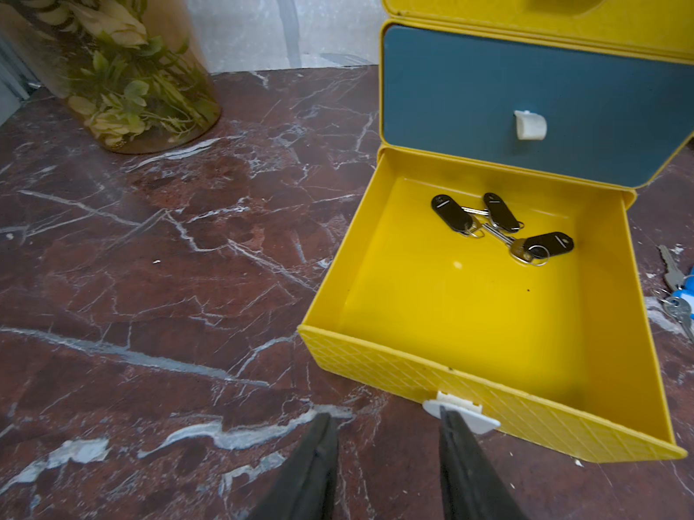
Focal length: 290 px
Along the gripper's pointing direction, would the key near (673, 277) lie beyond a 300 millimetres advance? Reply YES or NO.
Answer: NO
How far should you strafe to line up with the key near (673, 277)? A rough figure will do. Don't use digits.
Answer: right two hundred fifty-one millimetres
